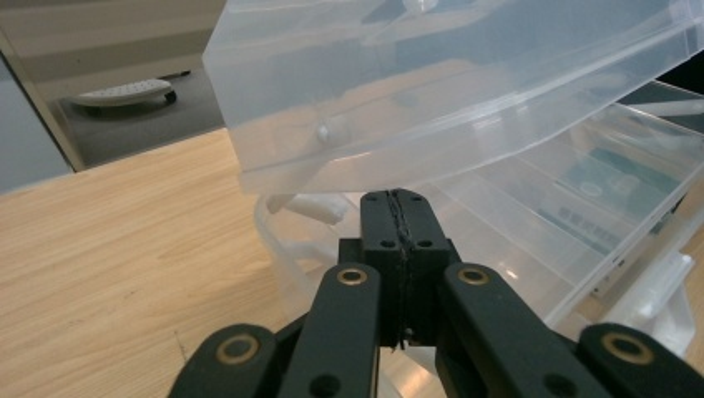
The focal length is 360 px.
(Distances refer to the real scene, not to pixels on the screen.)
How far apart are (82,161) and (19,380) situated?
1324 mm

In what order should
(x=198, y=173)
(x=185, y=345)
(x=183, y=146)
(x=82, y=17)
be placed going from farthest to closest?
(x=82, y=17)
(x=183, y=146)
(x=198, y=173)
(x=185, y=345)

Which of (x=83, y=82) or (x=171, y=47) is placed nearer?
(x=83, y=82)

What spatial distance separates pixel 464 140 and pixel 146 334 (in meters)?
0.268

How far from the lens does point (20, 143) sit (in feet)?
3.657

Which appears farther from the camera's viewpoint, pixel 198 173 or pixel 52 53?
pixel 52 53

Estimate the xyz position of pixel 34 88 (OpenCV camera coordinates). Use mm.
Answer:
(-963, -332, 1081)

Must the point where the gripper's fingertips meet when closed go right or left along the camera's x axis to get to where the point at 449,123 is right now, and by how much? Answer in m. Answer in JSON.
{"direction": "right", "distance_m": 0.023}

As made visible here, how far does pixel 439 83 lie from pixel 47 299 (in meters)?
0.339

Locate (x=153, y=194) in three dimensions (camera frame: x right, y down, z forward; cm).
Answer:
(-21.2, -0.4, 38.3)

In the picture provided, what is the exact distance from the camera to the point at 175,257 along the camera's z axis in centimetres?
32.1

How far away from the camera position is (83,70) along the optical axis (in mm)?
1133

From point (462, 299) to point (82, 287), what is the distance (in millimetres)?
338

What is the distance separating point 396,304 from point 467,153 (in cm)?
6.6

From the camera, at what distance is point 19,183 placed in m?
1.166

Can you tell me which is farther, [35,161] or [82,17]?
[35,161]

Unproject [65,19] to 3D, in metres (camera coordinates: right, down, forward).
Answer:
(-0.839, -0.524, 1.045)

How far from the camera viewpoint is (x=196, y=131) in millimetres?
1610

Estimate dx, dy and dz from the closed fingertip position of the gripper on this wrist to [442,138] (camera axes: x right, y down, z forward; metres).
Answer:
(0.021, -0.028, 0.009)

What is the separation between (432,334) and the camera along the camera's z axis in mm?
82

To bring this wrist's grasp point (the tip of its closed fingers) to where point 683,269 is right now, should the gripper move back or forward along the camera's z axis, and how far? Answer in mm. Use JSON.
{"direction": "forward", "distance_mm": 89}

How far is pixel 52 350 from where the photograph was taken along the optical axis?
25.5 cm

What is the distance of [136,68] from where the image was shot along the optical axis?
121.3 centimetres

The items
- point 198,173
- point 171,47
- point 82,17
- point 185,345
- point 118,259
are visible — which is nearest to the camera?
point 185,345

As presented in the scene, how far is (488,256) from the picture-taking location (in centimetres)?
32.8

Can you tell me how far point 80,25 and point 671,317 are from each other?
4.750 feet

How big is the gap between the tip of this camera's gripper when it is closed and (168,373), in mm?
221
